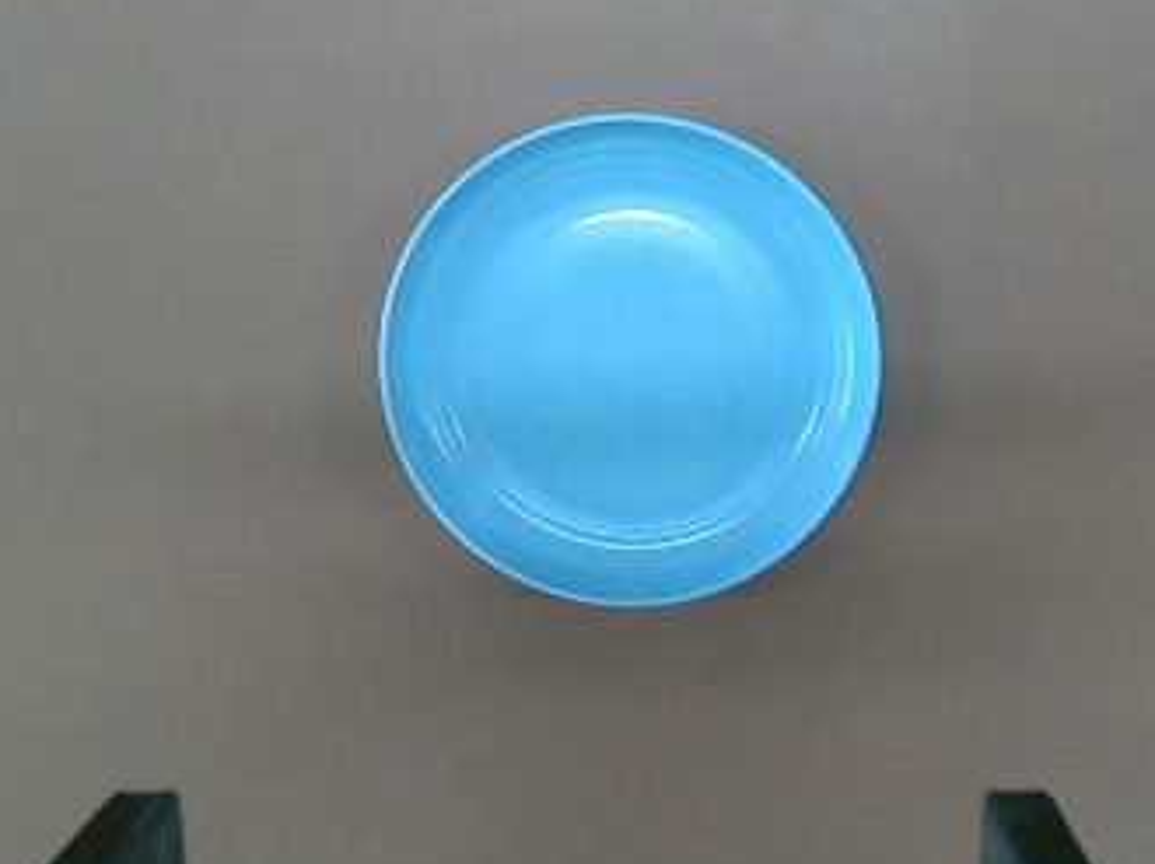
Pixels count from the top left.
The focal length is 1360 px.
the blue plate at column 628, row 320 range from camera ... 22 inches
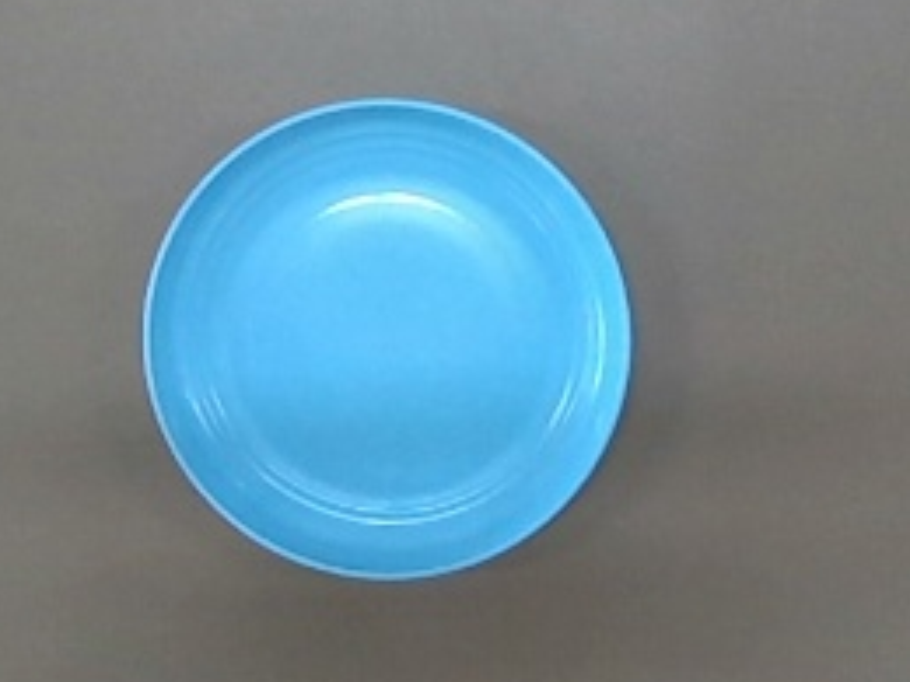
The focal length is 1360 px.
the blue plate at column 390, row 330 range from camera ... 22 inches
